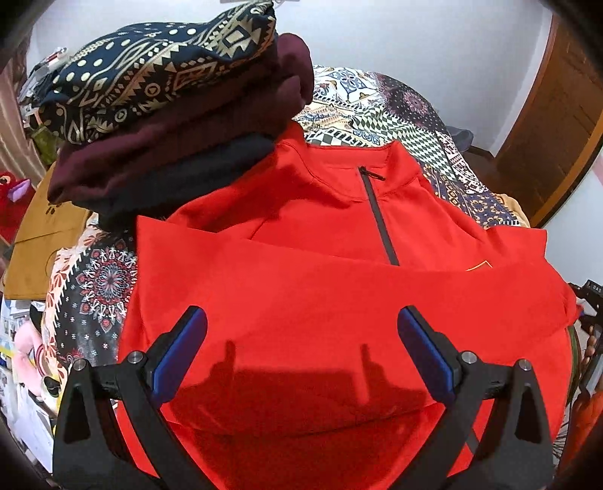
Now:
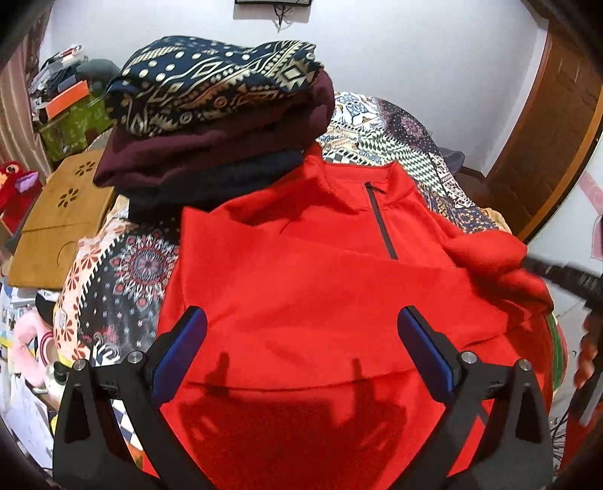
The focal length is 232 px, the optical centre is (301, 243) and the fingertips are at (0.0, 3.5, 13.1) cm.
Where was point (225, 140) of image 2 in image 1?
[163, 135]
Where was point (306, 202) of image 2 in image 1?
[284, 196]
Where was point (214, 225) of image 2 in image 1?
[170, 235]
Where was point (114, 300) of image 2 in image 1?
[81, 321]
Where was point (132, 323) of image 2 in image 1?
[98, 346]
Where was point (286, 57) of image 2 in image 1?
[233, 21]
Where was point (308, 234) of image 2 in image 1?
[286, 237]
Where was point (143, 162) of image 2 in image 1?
[84, 173]
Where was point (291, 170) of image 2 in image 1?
[261, 160]
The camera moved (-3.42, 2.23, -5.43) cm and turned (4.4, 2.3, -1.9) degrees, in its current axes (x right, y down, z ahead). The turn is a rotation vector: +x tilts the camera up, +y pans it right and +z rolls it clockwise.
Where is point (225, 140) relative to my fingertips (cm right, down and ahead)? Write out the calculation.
Match in image 1: (163, 135)
Lens distortion: too large to triangulate
Depth ≈ 19.7 cm
Right of the camera ≈ -7.3 cm
Down from the camera ≈ -9.8 cm
From the fingertips = (right, down, depth) - fingertips = (-7.3, -9.8, 19.7) - (0.0, 3.5, 13.1) = (-7.3, -13.3, 6.6) cm
Would the fingertips close on that exact spot? no
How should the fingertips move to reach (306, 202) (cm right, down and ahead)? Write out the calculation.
Match in image 1: (284, 196)
Lens distortion: small
Corrected for the turn = (284, 196) rotated by (-4.4, -2.3, 1.9) degrees = (276, 213)
Parallax in x = 276 - 306 = -30 px
Pixels from centre = 276 - 301 = -25 px
Depth = (focal length × move right - pixels from centre × move ahead) / parallax = (232 × (-3.42) - (-25) × (-5.43)) / (-30) = (-793.44 - 135.75) / (-30) = -929.19 / (-30) = 31.0 cm
Right of the camera = (x - centre x) × depth / focal length = (306 - 301) × 31.0 / 232 = 0.7 cm
Down from the camera = (y - centre y) × depth / focal length = (202 - 243) × 31.0 / 232 = -5.5 cm
From the fingertips = (right, down, depth) - fingertips = (0.7, -5.5, 31.0) - (0.0, 3.5, 13.1) = (0.7, -9.0, 17.9) cm
Would the fingertips close on that exact spot? no
